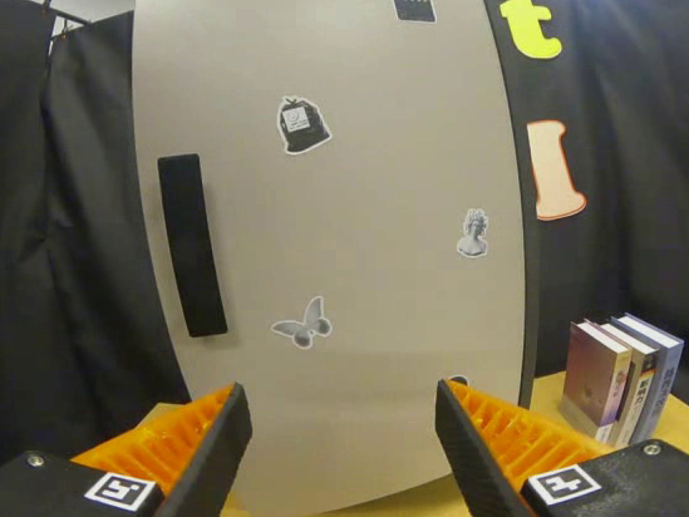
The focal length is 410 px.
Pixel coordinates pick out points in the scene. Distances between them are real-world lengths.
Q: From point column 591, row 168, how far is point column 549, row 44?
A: about 47.8 centimeters
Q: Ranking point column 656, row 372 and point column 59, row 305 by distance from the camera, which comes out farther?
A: point column 59, row 305
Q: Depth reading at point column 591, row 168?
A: about 104.6 centimeters
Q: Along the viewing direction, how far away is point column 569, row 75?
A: about 102.5 centimeters
